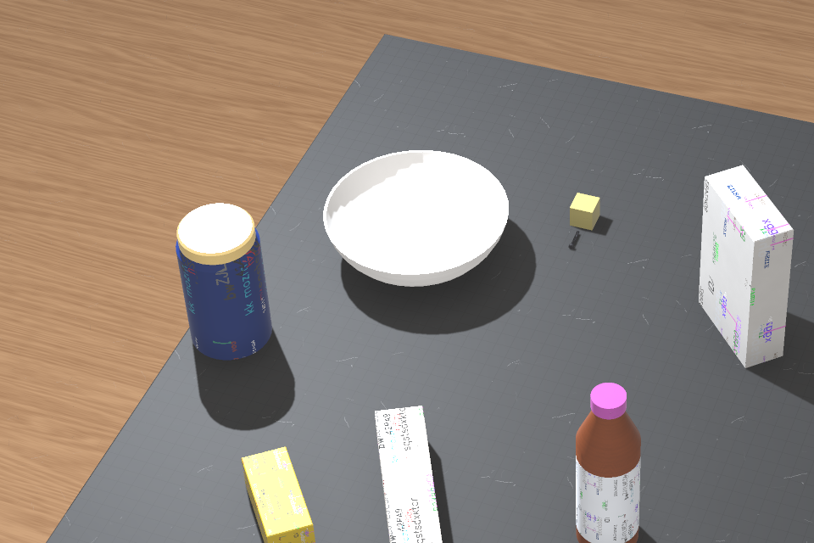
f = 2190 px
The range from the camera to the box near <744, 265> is 2.0 m.
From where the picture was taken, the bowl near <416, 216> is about 2.3 m away.
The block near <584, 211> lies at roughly 2.2 m from the camera.
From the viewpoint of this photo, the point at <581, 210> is 2.2 m away.
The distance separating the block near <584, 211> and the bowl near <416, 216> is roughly 0.2 m.
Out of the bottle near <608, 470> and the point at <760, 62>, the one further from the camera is the point at <760, 62>.
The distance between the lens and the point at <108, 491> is 2.0 m.
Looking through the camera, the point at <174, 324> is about 3.5 m away.
